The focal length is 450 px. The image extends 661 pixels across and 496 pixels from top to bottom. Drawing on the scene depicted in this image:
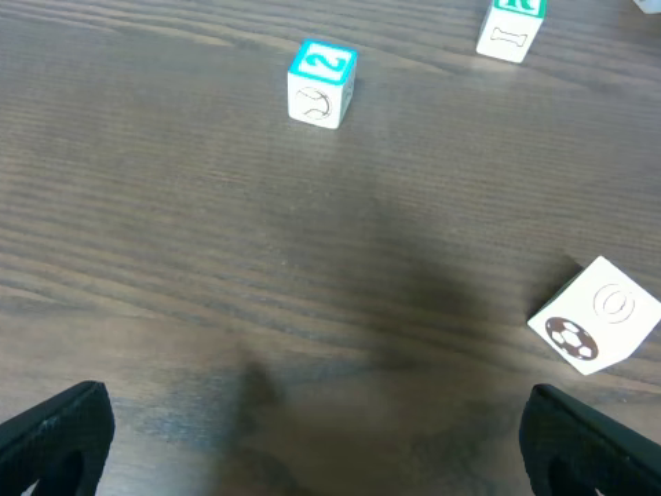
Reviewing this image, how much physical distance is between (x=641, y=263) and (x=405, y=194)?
0.115m

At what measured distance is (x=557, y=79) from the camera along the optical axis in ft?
0.910

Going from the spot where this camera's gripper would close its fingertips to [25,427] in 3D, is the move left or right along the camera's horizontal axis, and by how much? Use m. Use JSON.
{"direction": "left", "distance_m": 0.044}

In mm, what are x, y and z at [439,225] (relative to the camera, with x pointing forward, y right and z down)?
(220, 53, -11)

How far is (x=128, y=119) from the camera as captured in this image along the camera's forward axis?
243mm

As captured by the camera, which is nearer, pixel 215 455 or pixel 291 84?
pixel 215 455

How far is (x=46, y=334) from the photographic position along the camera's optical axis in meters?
0.182

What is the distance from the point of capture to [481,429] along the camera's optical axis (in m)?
0.175

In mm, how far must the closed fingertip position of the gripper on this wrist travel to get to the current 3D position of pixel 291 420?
84

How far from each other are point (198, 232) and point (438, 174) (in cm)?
12.5

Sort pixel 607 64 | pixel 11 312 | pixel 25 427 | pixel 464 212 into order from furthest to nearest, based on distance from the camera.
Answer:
pixel 607 64 → pixel 464 212 → pixel 11 312 → pixel 25 427

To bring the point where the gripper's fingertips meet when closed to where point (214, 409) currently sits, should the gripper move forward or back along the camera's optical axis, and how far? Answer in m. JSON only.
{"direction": "forward", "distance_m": 0.077}

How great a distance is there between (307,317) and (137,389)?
2.93 inches

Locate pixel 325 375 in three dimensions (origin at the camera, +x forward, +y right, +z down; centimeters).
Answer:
(18.1, -0.2, 5.2)

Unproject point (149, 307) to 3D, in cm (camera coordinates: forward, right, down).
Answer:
(19.1, -7.9, 2.6)

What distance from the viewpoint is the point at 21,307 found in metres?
0.187

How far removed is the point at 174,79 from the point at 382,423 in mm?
219

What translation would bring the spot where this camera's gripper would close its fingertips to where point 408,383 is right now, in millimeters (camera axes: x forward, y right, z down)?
(87, 36, 21)

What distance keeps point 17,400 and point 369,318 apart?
0.145 m

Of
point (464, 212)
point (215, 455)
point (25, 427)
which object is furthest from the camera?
point (464, 212)

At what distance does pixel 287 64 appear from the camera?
0.888 ft

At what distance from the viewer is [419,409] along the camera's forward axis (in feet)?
0.581

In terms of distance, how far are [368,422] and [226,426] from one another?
55 mm

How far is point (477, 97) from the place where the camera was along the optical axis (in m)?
0.266

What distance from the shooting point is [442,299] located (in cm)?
20.1

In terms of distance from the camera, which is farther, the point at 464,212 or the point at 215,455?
the point at 464,212

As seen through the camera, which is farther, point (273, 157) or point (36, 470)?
point (273, 157)
